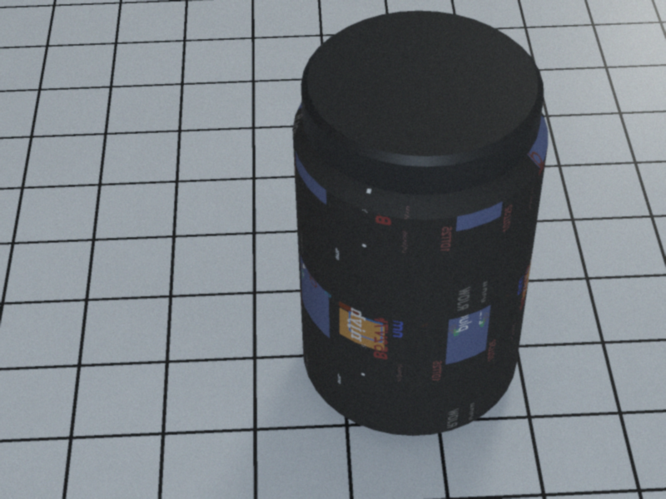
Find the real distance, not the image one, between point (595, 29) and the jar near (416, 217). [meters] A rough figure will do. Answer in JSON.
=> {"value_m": 0.28}
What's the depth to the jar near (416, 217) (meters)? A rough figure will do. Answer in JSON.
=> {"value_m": 0.38}
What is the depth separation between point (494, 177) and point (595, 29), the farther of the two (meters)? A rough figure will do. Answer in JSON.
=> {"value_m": 0.25}
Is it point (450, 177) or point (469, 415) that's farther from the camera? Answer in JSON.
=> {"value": "point (469, 415)"}
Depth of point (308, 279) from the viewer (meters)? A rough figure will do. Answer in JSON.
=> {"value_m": 0.43}
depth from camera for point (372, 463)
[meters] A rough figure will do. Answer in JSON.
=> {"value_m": 0.45}
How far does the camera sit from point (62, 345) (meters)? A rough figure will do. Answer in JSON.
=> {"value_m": 0.49}
